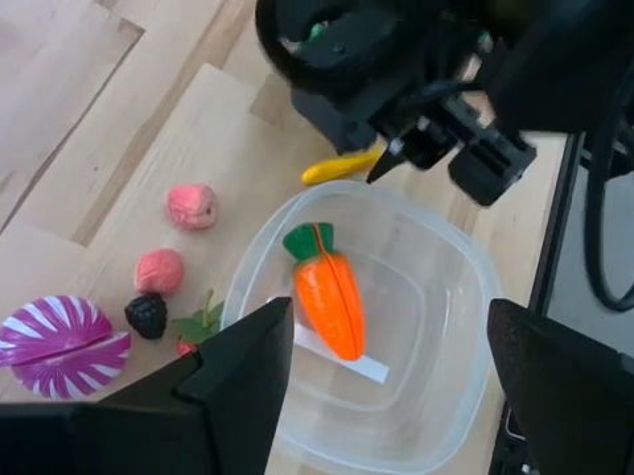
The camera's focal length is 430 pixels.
Prompt: Suppose I rotate this shot 90° clockwise to make it portrait. Will the dark berry at (145,314) sit lower or higher in the frame than the orange carrot at (330,302)?
Response: higher

Prompt: If I want a cropped picture showing the dark berry at (145,314) without the orange carrot at (330,302), should I cut from the left or right side?
Response: right

